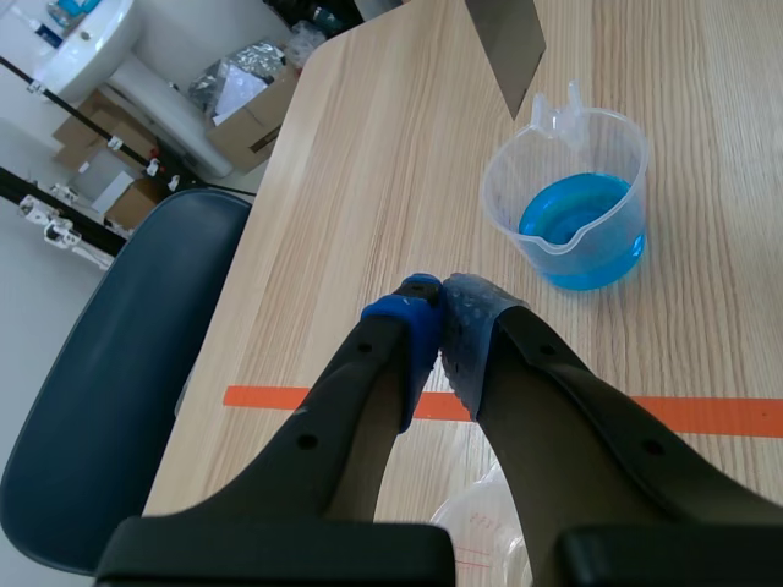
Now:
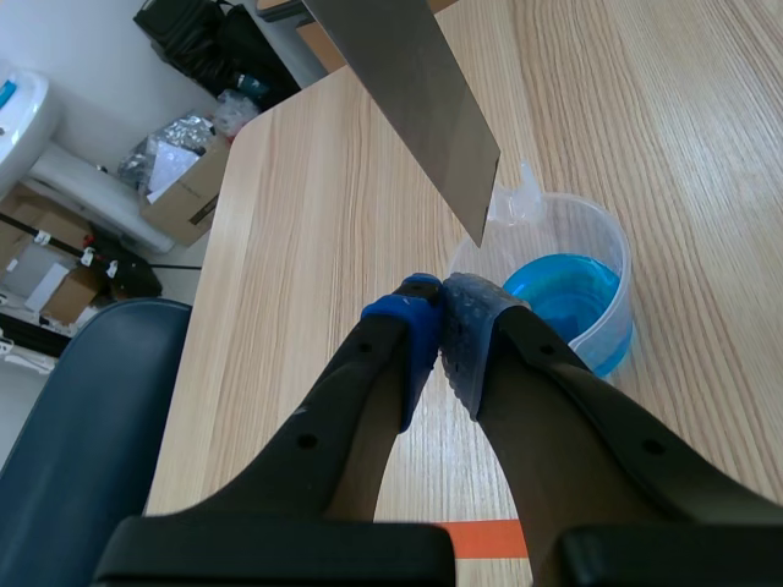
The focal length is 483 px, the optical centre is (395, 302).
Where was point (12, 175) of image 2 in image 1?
[92, 81]
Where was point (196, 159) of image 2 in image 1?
[264, 87]
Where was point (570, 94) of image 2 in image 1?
[634, 37]
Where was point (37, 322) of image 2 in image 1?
[101, 222]
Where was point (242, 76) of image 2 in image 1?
[319, 8]
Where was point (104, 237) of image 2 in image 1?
[168, 154]
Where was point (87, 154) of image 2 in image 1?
[162, 70]
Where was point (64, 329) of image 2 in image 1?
[124, 233]
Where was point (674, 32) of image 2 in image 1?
out of view
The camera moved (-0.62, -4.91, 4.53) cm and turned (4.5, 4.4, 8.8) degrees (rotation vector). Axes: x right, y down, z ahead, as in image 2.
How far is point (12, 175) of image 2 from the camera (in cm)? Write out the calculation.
Same point in image 1: (92, 81)
Lens distortion: small
Without the rotation = (92, 81) rotated by (-4.5, -4.4, -8.8) degrees = (19, 167)
Disparity in y = 167 - 175 = -8 px, too small to triangulate
Depth ≈ 172.3 cm
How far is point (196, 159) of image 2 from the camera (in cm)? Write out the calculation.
Same point in image 1: (264, 87)
Lens distortion: small
Without the rotation = (264, 87) rotated by (-4.5, -4.4, -8.8) degrees = (199, 151)
Disparity in y = 151 - 159 = -8 px, too small to triangulate
Depth ≈ 197.6 cm
